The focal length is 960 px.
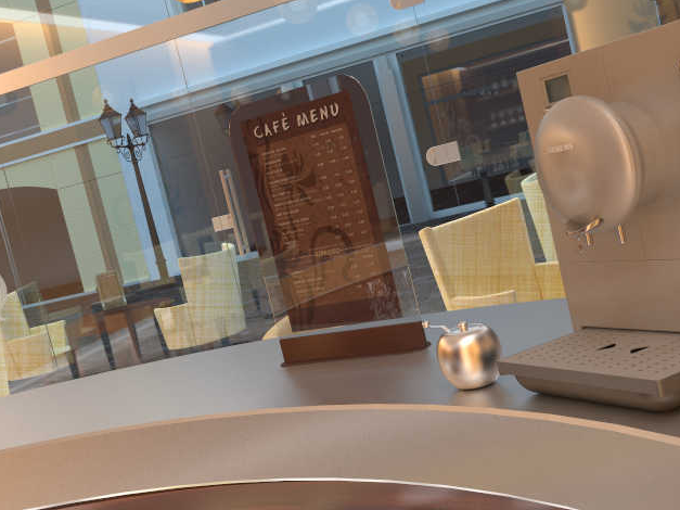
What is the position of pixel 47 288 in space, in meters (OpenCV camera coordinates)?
(-2.21, 0.25, 7.15)

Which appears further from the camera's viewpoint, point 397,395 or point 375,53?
point 375,53

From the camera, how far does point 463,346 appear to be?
1.10m

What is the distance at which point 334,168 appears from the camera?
1.43 m

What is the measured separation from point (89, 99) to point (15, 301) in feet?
5.54

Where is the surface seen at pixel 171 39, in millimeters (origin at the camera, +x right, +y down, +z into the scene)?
(-1151, -1473, 6543)

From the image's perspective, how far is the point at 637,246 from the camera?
3.30 feet

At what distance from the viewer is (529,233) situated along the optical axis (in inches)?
238

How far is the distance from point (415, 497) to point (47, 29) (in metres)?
6.18

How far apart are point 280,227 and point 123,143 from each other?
5.52 m

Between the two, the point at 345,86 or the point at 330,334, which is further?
the point at 330,334

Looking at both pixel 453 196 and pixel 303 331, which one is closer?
pixel 303 331

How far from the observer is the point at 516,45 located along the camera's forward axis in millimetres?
5901

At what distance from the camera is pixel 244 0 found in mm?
6342

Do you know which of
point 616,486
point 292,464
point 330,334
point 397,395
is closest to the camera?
point 616,486

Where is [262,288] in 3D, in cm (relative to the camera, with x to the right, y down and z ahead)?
(-53, 23, 664)

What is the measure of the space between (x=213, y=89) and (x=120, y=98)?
2.35 feet

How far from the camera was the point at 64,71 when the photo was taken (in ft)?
22.3

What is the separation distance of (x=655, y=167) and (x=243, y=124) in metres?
0.73

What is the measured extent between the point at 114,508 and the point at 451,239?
339cm

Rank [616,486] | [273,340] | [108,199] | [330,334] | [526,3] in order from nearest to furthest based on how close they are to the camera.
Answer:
[616,486] < [330,334] < [273,340] < [526,3] < [108,199]

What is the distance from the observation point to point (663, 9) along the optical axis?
5644 mm

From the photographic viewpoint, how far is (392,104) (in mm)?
6180
